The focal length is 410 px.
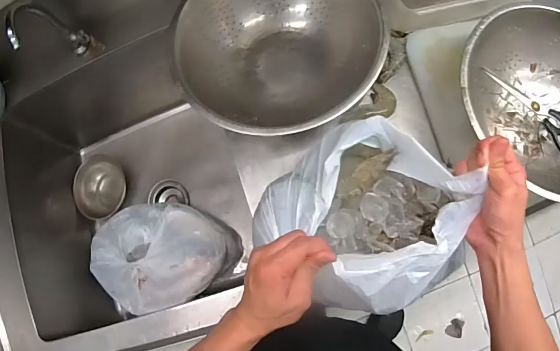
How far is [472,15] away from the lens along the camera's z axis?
0.65 m

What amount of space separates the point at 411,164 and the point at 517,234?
0.513 ft

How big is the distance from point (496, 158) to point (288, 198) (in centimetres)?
26.6

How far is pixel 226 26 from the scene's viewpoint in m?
0.69

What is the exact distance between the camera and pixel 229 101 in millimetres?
646

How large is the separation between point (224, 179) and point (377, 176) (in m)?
0.63

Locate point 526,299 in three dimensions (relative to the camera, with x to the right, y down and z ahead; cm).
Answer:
(27.1, 14.0, 38.5)

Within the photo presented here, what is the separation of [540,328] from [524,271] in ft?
0.23

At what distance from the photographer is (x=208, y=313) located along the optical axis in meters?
0.65

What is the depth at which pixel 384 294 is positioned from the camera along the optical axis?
44.3cm

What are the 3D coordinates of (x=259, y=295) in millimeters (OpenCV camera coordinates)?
(-23, 121, 410)

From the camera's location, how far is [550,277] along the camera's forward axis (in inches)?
51.82

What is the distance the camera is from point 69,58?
77.0 centimetres

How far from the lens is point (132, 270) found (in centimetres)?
90.3

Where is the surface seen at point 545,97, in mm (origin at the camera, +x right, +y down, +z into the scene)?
(486, -147, 637)

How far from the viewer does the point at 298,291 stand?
1.374 ft
